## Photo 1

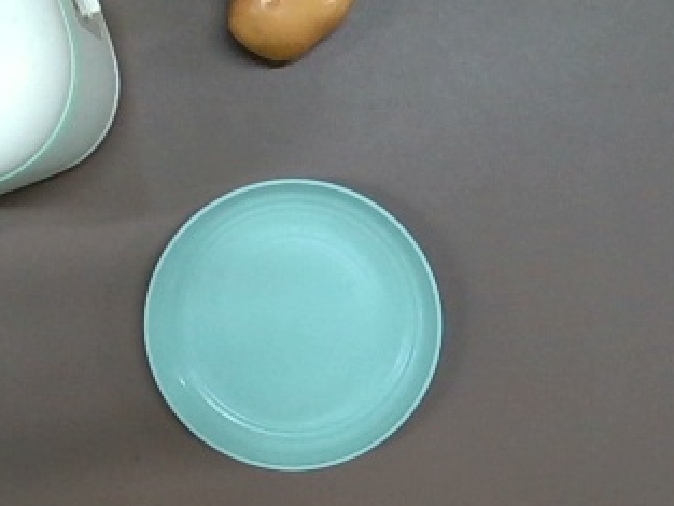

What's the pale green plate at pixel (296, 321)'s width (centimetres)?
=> Maybe 20.2 cm.
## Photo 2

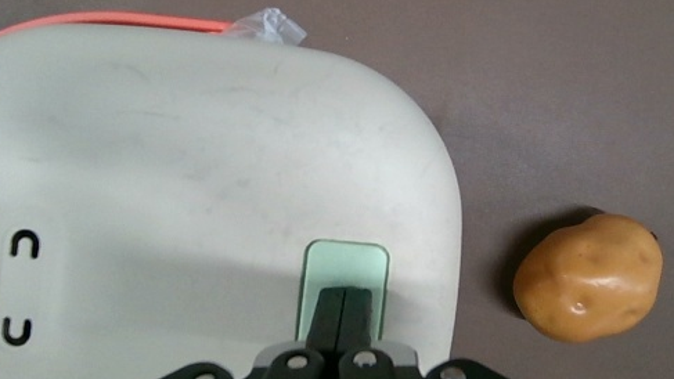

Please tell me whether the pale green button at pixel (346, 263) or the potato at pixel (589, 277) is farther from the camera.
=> The potato is the farther one.
